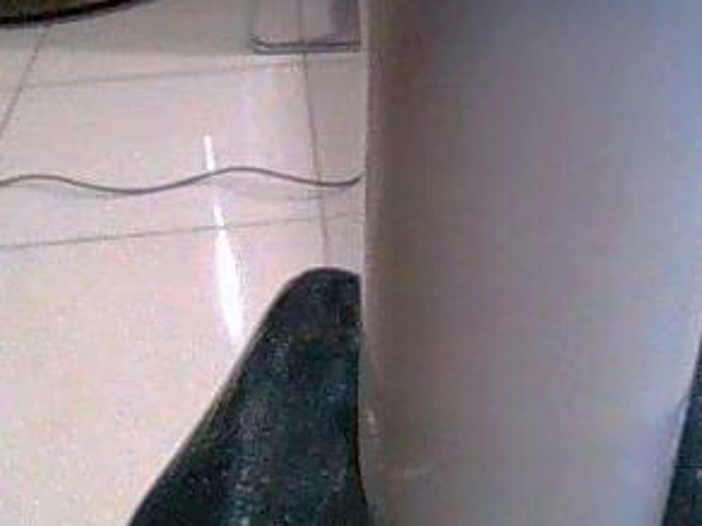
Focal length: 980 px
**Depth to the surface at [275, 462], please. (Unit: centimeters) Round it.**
6 cm

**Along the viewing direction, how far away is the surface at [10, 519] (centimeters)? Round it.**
93 cm

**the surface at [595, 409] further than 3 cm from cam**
yep

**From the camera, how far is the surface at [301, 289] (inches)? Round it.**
4 in

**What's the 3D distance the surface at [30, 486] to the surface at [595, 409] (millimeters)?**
981 mm

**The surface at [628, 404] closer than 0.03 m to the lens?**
nope

